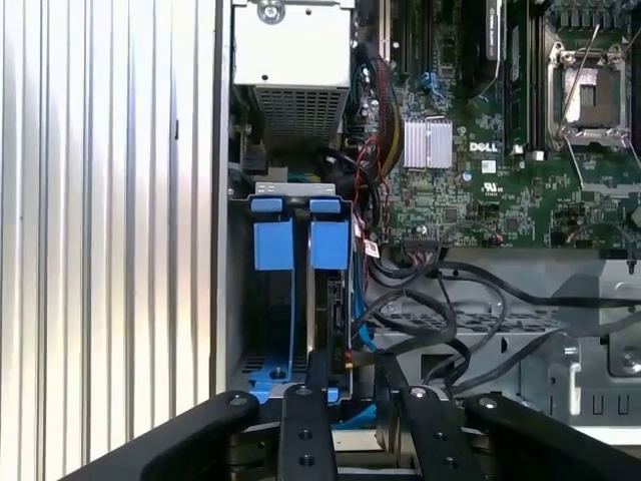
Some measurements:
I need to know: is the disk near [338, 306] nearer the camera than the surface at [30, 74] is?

Yes.

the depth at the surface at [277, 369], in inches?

9.9 in.

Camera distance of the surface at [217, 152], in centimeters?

20.4 cm.

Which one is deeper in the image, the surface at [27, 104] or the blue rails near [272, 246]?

The surface at [27, 104].

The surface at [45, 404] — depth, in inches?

13.6 in.

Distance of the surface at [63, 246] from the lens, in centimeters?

34.9 cm.

